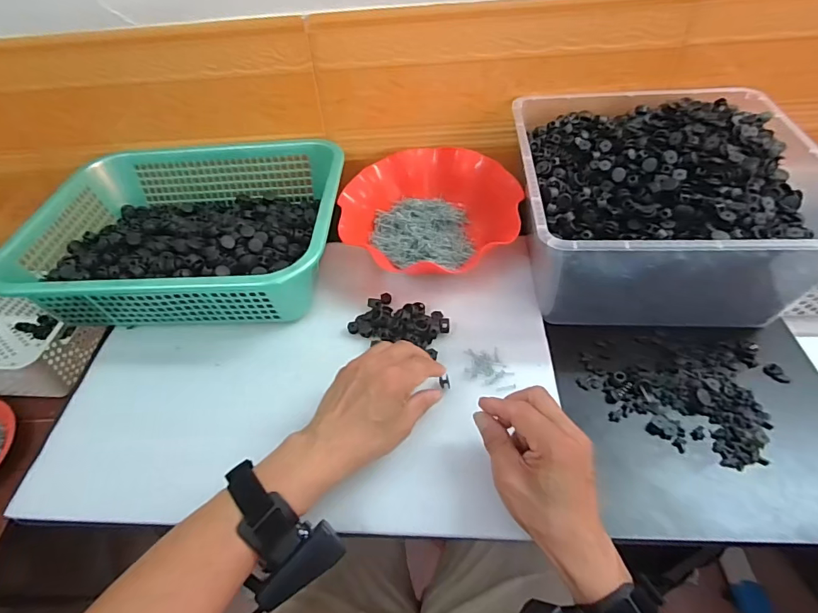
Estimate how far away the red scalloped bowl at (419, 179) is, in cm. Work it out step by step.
Endpoints: (337, 198), (524, 198)
Actual span ≈ 24.5 cm
Apparent span = 524 − 337 = 187 px
Focal length ≈ 460 px
Distance from the camera = focal length × actual span ÷ apparent span = 460 × 24.5 ÷ 187 = 60.3 cm
